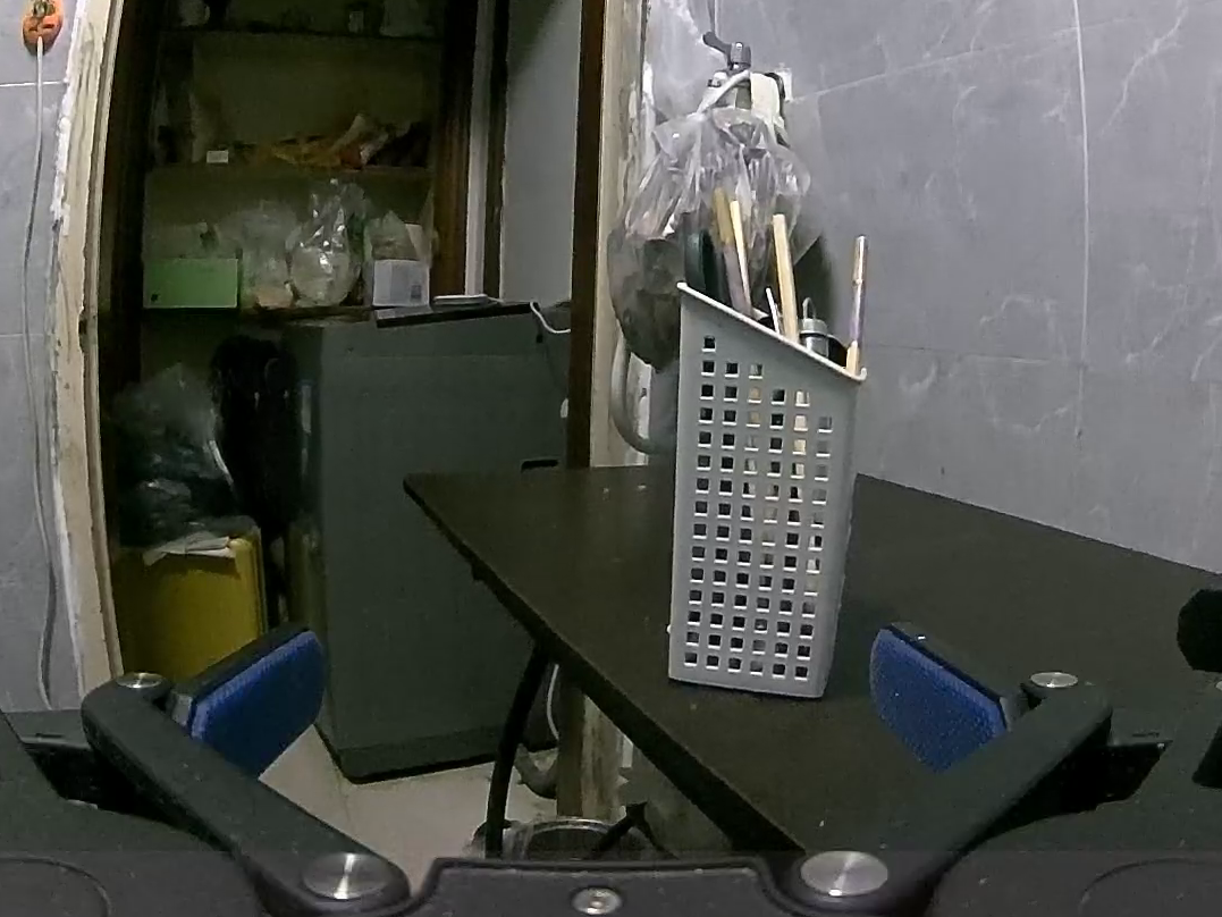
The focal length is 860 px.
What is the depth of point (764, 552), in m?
0.360
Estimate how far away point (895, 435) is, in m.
0.873
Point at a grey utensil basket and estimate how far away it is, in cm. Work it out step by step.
Pixel: (767, 414)
Endpoints: (676, 489), (852, 495)
Apparent span = √((852 − 676)² + (495 − 489)²) = 176 px
Real span ≈ 7.6 cm
Depth = focal length × real span / apparent span = 860 × 7.6 / 176 = 37.1 cm
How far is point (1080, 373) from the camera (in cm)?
65.2
